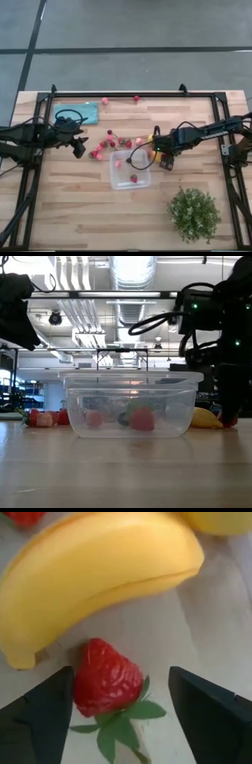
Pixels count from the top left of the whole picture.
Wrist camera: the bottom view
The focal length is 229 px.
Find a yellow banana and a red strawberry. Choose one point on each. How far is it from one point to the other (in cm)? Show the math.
Yellow banana: at (94, 576), depth ≈ 8.3 cm
Red strawberry: at (107, 682), depth ≈ 9.2 cm
Gap across the image ≈ 4.1 cm
Depth gap = 9.2 - 8.3 = 0.9 cm
Total distance = √(gap across the image² + depth gap²) = √(4.1² + 0.9²) = 4.2 cm
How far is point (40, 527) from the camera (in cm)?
10.3
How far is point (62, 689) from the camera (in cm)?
8.2
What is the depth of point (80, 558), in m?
0.081
